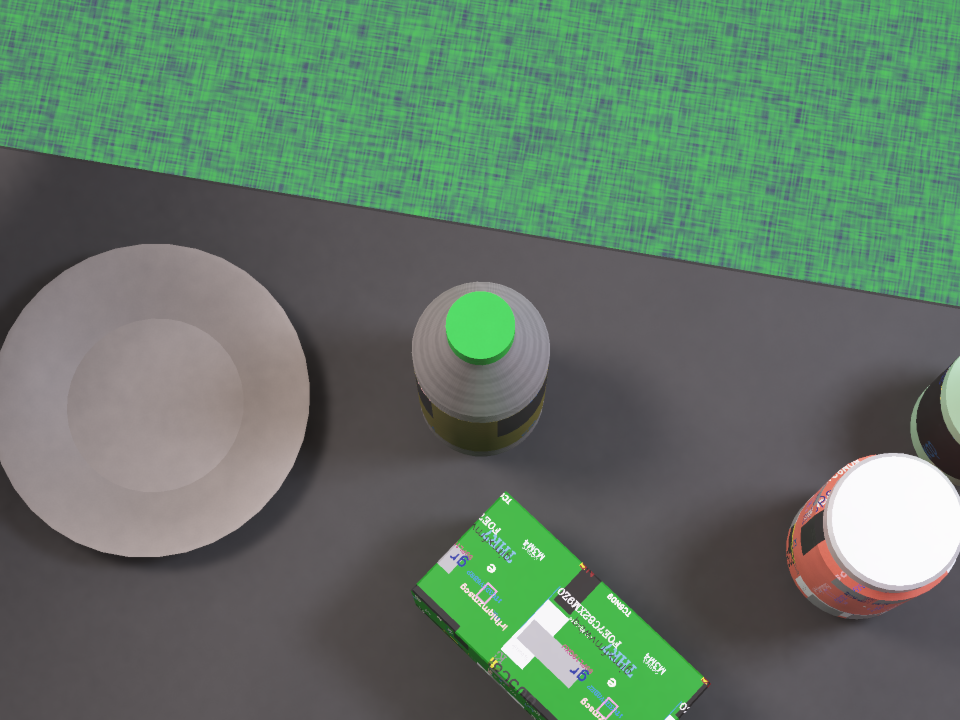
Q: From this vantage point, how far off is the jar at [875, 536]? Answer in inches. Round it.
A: 36 in
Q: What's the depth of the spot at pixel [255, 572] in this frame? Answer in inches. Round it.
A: 40 in
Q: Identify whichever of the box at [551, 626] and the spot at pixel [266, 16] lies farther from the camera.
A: the spot at pixel [266, 16]
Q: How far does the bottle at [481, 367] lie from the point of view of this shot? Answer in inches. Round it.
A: 36 in
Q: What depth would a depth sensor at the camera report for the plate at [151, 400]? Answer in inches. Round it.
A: 41 in
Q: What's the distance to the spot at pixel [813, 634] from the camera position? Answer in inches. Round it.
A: 40 in
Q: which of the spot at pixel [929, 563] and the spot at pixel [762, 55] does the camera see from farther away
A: the spot at pixel [762, 55]
